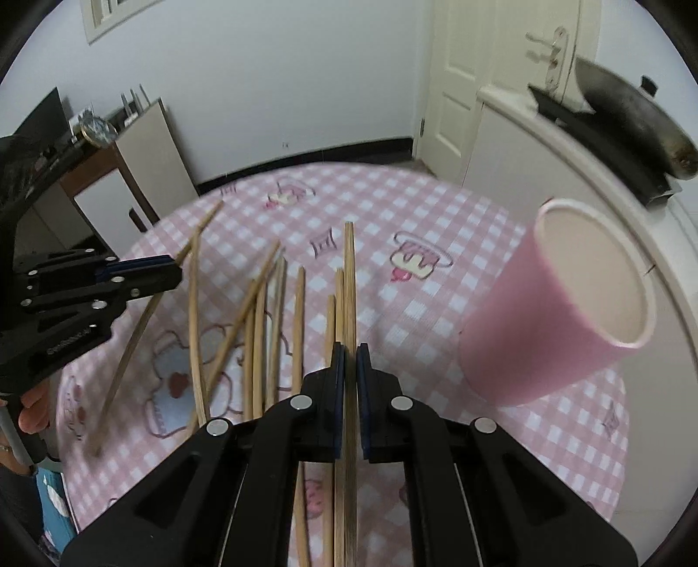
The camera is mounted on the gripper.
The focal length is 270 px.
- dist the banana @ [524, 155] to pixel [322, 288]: not in frame
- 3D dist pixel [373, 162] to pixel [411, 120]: 15 in
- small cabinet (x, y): [148, 161]
